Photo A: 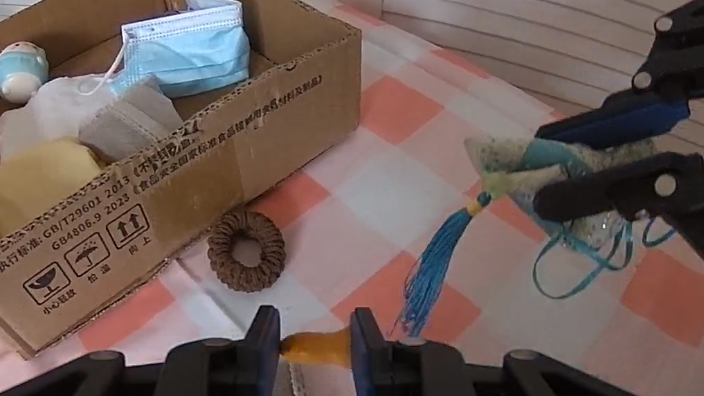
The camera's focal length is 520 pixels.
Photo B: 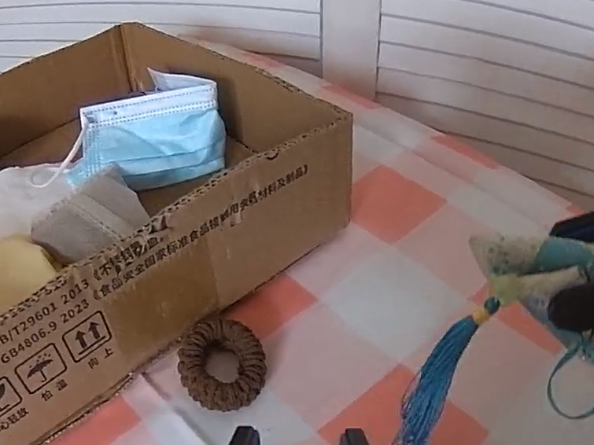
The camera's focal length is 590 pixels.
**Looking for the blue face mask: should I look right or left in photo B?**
left

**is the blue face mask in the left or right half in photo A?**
left

